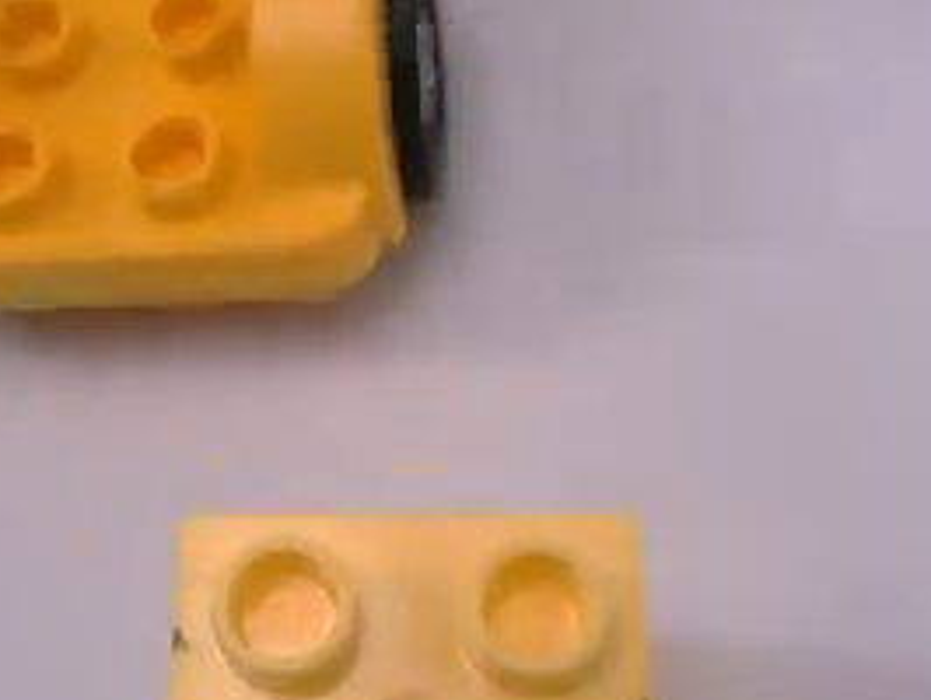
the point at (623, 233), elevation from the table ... 0.0 centimeters
